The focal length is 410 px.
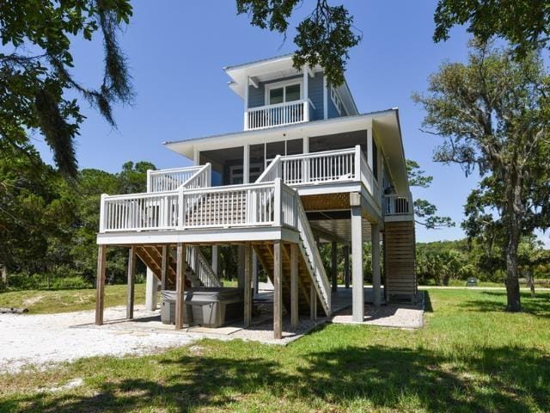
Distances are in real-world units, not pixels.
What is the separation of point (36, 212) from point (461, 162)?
16.7m

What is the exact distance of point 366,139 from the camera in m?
14.5

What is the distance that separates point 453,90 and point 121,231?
12.1 m

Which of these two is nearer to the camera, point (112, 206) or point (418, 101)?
point (112, 206)

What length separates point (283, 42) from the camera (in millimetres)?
6293

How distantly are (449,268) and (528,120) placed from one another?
777 inches

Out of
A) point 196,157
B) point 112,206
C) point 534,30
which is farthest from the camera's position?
point 196,157

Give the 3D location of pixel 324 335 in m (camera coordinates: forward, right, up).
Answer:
(8.52, 1.03, -2.71)

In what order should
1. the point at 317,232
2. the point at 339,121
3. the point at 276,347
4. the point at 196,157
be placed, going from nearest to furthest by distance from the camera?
the point at 276,347, the point at 339,121, the point at 196,157, the point at 317,232

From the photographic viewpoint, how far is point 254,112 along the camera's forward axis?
50.7 feet

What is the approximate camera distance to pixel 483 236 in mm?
20391

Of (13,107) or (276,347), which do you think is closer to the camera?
(13,107)

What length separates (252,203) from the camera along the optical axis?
891 cm

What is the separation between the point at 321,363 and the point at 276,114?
1065 centimetres

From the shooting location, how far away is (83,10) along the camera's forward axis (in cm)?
354

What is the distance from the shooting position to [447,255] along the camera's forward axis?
31.5m

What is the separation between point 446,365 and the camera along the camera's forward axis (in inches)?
238

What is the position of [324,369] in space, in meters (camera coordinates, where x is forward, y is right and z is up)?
(5.85, 0.71, -2.34)

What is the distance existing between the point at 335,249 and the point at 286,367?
1719 centimetres

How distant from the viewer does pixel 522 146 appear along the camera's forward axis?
13.5 metres

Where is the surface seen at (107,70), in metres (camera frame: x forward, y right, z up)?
(3.43, -1.41, 1.15)

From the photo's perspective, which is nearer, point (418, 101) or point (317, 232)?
point (418, 101)

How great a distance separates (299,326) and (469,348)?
385 cm
